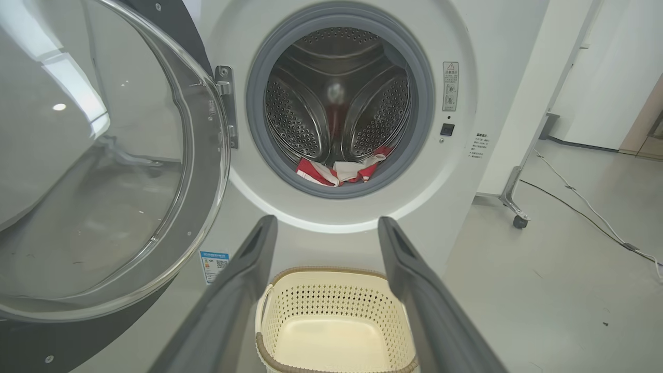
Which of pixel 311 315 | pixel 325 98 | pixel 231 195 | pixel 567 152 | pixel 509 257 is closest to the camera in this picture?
pixel 231 195

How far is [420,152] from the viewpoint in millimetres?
490

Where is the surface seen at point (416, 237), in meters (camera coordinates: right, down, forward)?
(0.186, 0.084, 0.563)

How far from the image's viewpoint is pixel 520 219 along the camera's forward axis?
3.697 ft

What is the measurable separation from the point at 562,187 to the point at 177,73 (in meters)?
2.195

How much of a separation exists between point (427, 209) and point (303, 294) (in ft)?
1.108

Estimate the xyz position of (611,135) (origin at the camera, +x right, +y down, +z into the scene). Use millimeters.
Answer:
(3145, -727, 2700)

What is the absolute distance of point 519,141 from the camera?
1.091m

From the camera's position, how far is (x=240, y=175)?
1.665ft

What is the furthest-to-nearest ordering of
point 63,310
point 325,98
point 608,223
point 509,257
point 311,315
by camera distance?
point 608,223 → point 509,257 → point 325,98 → point 311,315 → point 63,310

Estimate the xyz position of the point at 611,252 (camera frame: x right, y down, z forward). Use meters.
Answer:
(1.216, 0.226, 1.047)

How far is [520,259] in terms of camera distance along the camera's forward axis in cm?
94.2

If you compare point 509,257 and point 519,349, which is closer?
point 519,349

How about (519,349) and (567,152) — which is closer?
(519,349)

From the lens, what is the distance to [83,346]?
0.248m

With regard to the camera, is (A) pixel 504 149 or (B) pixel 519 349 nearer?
(B) pixel 519 349

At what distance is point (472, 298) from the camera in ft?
2.454

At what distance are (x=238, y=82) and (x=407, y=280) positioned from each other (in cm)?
45.9

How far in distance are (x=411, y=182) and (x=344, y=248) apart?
20.8 centimetres

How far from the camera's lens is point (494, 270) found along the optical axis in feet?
2.842

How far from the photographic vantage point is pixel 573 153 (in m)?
2.607

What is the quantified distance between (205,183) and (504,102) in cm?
49.2

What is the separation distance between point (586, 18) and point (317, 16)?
1.014 m
